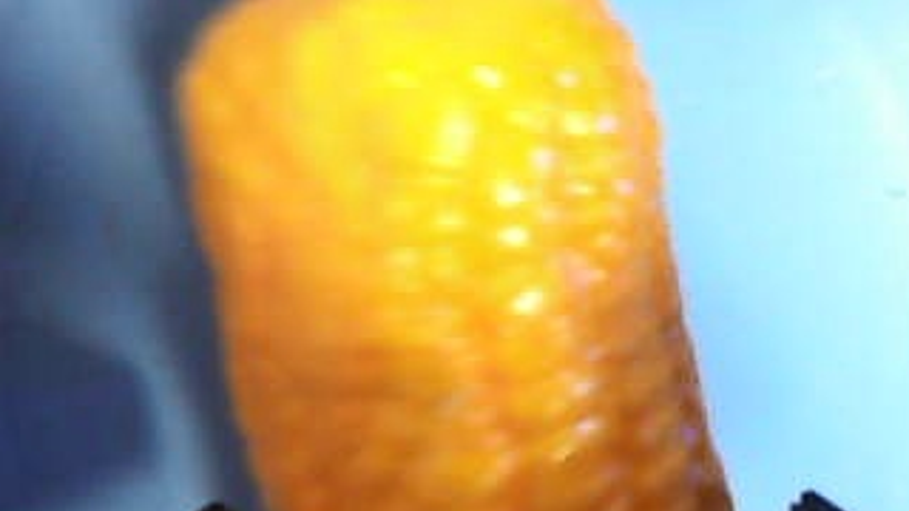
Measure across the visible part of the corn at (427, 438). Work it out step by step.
True size ≈ 5.0 cm
Edge pixels: (253, 475), (698, 382)
Size in pixels = √((698 - 253)² + (475 - 382)²) = 455 px
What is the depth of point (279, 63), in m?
0.133
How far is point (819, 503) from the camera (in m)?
0.119
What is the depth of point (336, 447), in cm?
13.4
